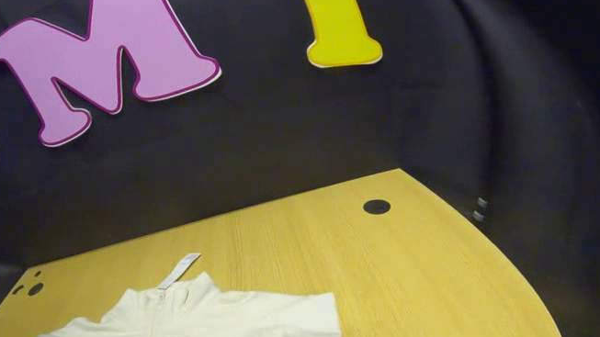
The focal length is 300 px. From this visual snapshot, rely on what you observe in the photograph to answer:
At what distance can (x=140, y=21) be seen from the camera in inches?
13.78

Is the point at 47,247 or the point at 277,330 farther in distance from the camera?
the point at 47,247

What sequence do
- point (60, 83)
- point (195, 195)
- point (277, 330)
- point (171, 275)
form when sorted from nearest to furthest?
point (277, 330) → point (60, 83) → point (171, 275) → point (195, 195)

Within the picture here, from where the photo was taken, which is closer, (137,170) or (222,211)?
(137,170)

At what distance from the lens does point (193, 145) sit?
0.538 metres

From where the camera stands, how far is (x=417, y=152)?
0.733 m

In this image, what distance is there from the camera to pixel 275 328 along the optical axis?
0.319 meters

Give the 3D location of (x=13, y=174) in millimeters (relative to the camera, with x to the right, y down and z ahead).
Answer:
(-556, -28, 388)

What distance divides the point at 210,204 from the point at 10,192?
461mm

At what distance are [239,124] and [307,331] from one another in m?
0.413

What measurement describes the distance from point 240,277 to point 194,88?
37.3 cm

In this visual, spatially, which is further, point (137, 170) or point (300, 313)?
point (137, 170)

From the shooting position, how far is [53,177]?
0.437 metres

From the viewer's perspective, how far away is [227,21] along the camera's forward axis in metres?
0.402

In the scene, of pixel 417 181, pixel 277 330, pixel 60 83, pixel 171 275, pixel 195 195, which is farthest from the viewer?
pixel 417 181

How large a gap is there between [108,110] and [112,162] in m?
0.130

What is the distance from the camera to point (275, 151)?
0.612m

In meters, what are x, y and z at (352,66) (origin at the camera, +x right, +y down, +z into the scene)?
(0.117, -0.224, 0.542)

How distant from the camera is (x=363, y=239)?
51.3 centimetres

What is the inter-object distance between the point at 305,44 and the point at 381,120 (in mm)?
264

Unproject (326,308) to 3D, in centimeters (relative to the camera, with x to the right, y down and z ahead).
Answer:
(4.6, 19.6, 34.2)

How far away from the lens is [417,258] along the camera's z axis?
0.438 metres

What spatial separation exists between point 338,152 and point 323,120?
0.331 ft
